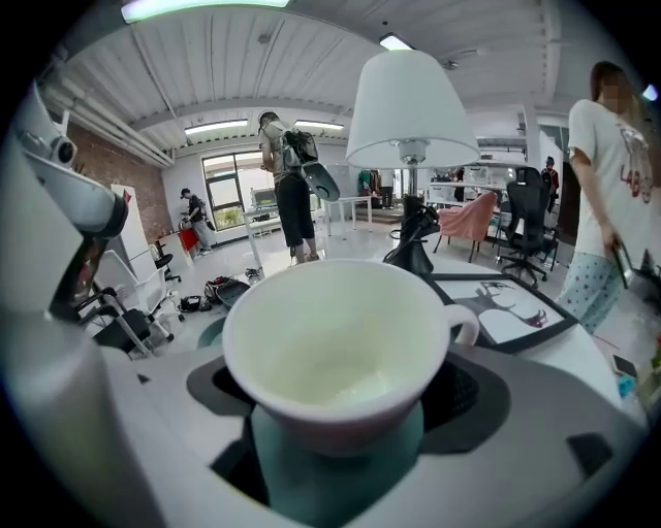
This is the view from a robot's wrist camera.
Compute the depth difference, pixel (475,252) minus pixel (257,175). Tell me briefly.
Roughly -2.19m.

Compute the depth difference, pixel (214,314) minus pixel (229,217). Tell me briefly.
Roughly -2.80m.

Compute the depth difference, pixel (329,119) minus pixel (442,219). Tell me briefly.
Roughly 1.22m.

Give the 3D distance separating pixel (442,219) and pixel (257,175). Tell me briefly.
I'd say 4.79m.

